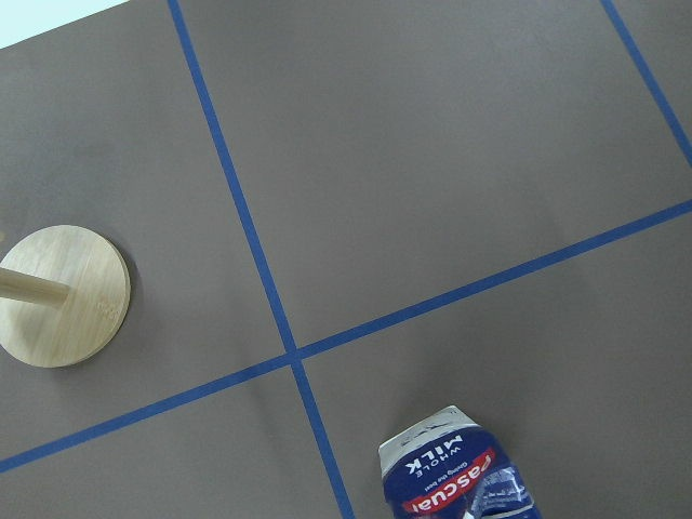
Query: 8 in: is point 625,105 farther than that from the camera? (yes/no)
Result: Yes
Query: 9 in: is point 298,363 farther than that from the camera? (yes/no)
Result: Yes
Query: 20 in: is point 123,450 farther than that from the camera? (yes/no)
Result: No
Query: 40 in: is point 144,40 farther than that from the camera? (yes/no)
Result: No
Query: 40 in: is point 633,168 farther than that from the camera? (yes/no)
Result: No
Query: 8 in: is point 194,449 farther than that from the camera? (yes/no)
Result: Yes
